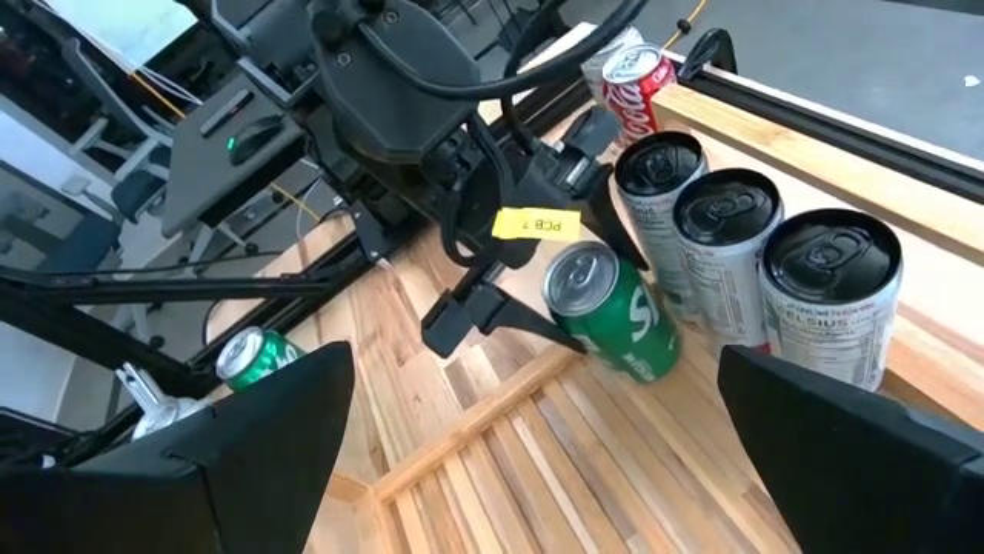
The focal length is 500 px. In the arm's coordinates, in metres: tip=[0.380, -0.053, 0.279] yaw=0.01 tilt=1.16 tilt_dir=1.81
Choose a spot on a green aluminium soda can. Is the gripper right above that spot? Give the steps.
Green aluminium soda can: at (603, 307)
Spot straight below the gripper: below the picture
Gap right in the picture ≈ -0.024 m
Gap up in the picture ≈ 0.137 m
Picture right, in the arm's axes = (cos(yaw), sin(yaw)) = (cos(0.01), sin(0.01)) = (1.000, 0.010)
Picture up, in the arm's axes = (-sin(yaw), cos(yaw)) = (-0.010, 1.000)
Move = gap right × picture right + gap up × picture up = -0.024 × (1.000, 0.010) + 0.137 × (-0.010, 1.000) = (-0.025, 0.137) m
Target = tip + move = (0.380, -0.053) + (-0.025, 0.137) = (0.355, 0.084) m
Length of the move = √((-0.025)² + 0.137²) = 0.139 m
Lined up (within 0.02 m)? 0.139 ≥ 0.02, so no
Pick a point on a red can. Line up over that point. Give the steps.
Red can: at (637, 71)
Spot straight below the gripper: below the picture
Gap right in the picture ≈ 0.046 m
Gap up in the picture ≈ 0.370 m
Picture right, in the arm's axes = (cos(yaw), sin(yaw)) = (cos(0.01), sin(0.01)) = (1.000, 0.010)
Picture up, in the arm's axes = (-sin(yaw), cos(yaw)) = (-0.010, 1.000)
Move = gap right × picture right + gap up × picture up = 0.046 × (1.000, 0.010) + 0.370 × (-0.010, 1.000) = (0.042, 0.370) m
Target = tip + move = (0.380, -0.053) + (0.042, 0.370) = (0.422, 0.317) m
Length of the move = √(0.042² + 0.370²) = 0.372 m
Lined up to begin with (within 0.02 m)? 0.372 ≥ 0.02, so no
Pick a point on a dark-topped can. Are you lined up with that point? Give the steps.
Dark-topped can: at (729, 205)
Spot straight below the gripper: below the picture
Gap right in the picture ≈ 0.061 m
Gap up in the picture ≈ 0.148 m
Picture right, in the arm's axes = (cos(yaw), sin(yaw)) = (cos(0.01), sin(0.01)) = (1.000, 0.010)
Picture up, in the arm's axes = (-sin(yaw), cos(yaw)) = (-0.010, 1.000)
Move = gap right × picture right + gap up × picture up = 0.061 × (1.000, 0.010) + 0.148 × (-0.010, 1.000) = (0.060, 0.149) m
Target = tip + move = (0.380, -0.053) + (0.060, 0.149) = (0.440, 0.096) m
Length of the move = √(0.060² + 0.149²) = 0.161 m
Lined up (within 0.02 m)? 0.161 ≥ 0.02, so no
